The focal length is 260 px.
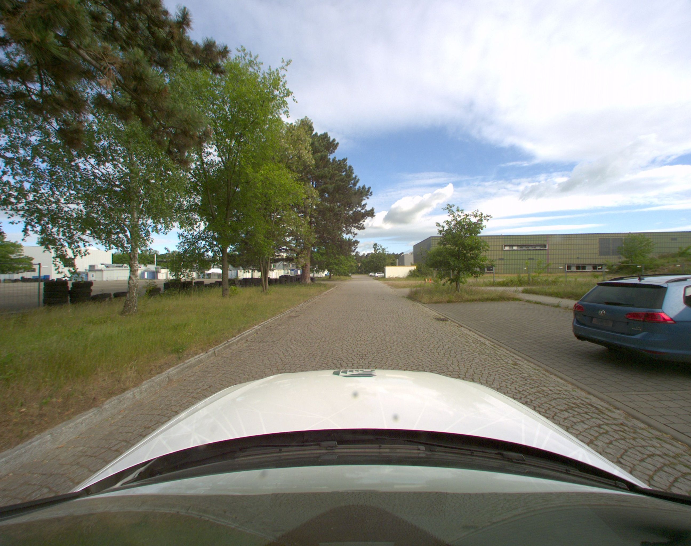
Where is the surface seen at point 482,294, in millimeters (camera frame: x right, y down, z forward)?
(7777, 1343, 15228)

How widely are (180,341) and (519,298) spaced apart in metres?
14.5

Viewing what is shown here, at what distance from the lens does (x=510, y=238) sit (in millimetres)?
64945

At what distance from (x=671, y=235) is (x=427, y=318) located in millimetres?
93560

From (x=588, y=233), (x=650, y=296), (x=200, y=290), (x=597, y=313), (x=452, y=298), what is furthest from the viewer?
(x=588, y=233)

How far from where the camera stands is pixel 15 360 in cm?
331

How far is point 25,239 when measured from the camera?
7.44 metres

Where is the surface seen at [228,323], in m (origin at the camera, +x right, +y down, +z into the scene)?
(-3.35, 1.42, 7.13)

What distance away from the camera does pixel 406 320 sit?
8.65 metres

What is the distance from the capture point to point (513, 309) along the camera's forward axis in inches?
418

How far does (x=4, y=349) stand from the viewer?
4.03m

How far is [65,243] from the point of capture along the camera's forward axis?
7.71 meters

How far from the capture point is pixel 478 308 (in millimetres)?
11103

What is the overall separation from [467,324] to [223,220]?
38.8 feet

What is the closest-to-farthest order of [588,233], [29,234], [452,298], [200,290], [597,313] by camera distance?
[597,313] < [29,234] < [452,298] < [200,290] < [588,233]

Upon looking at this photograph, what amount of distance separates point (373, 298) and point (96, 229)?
12.8 m

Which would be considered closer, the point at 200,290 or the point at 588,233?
the point at 200,290

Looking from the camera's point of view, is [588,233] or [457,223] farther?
[588,233]

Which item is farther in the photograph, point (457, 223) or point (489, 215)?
point (457, 223)

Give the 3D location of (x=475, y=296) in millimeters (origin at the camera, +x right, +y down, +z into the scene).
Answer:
(6736, 1302, 13862)

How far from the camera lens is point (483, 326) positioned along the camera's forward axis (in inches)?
306

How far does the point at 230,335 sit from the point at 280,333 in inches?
49.7

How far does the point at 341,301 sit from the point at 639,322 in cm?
1175
